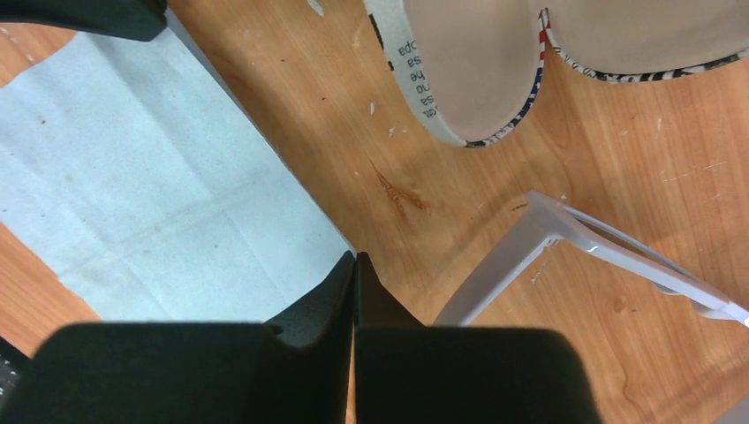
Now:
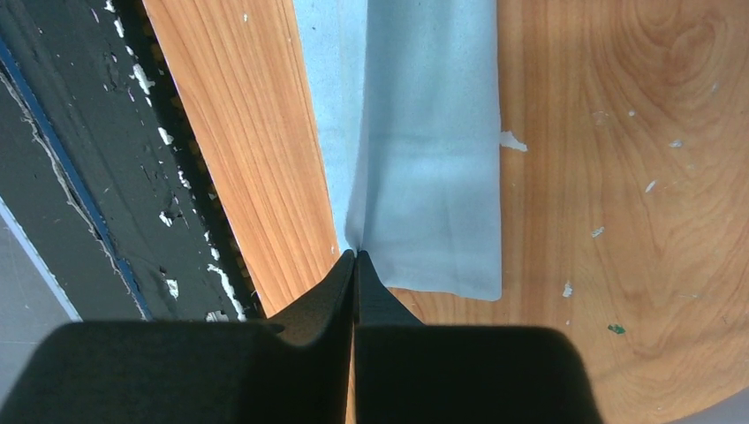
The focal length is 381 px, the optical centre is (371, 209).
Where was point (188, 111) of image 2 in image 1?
out of view
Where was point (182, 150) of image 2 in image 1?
out of view
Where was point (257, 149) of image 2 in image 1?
[28, 306]
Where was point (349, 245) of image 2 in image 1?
hidden
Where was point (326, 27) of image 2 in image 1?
[15, 206]
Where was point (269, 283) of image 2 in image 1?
hidden
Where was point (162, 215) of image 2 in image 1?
out of view
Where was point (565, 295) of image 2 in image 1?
hidden
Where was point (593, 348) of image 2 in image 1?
hidden
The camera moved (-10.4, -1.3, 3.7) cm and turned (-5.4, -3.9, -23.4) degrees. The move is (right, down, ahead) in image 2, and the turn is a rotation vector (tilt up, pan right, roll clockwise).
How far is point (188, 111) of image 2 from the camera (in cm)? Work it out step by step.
Same point in image 1: out of view, so can't triangulate
Depth by eye ≈ 14.9 cm
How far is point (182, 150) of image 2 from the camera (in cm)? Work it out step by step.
Same point in image 1: out of view, so can't triangulate
Depth by eye ≈ 16.1 cm
